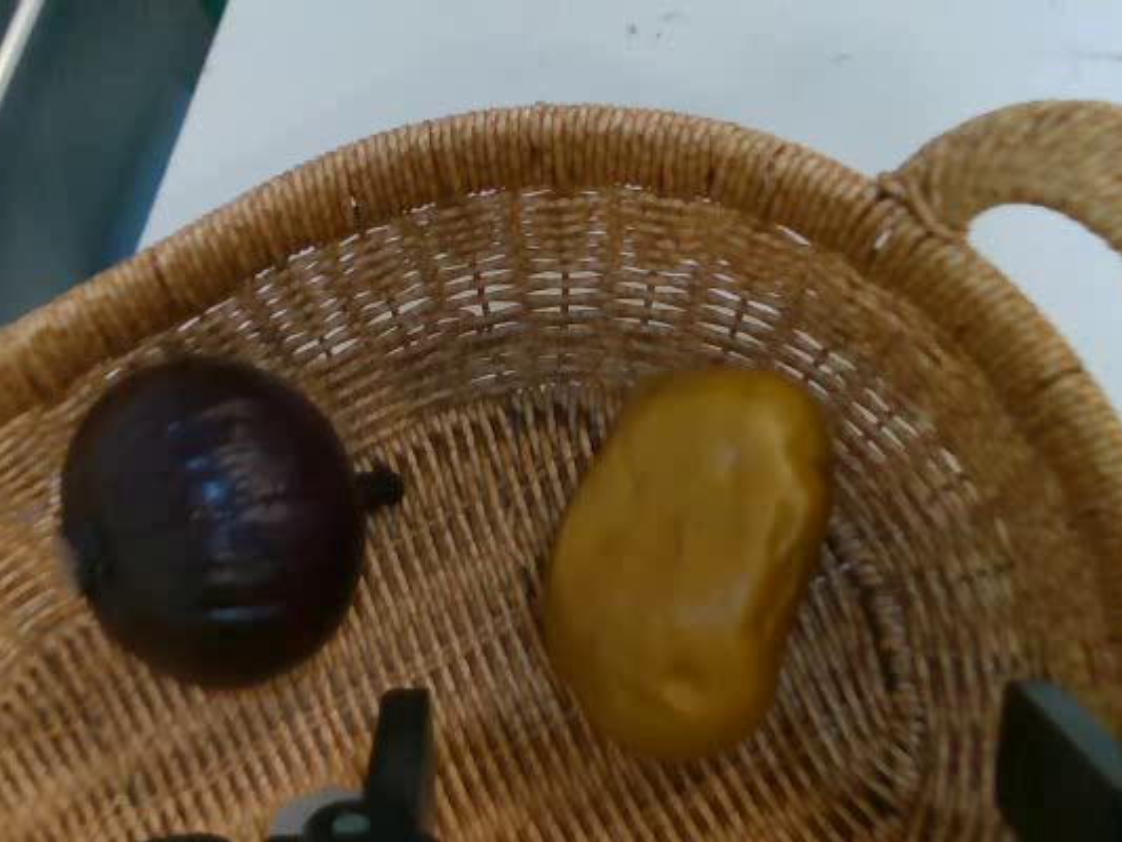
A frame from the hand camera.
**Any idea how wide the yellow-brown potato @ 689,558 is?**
approximately 5.6 centimetres

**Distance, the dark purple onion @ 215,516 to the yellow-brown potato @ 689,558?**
approximately 10.5 centimetres

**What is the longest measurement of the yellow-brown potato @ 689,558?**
approximately 9.1 centimetres

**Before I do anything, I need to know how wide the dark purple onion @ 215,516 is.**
approximately 7.5 centimetres

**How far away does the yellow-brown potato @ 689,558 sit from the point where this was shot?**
approximately 27.9 centimetres

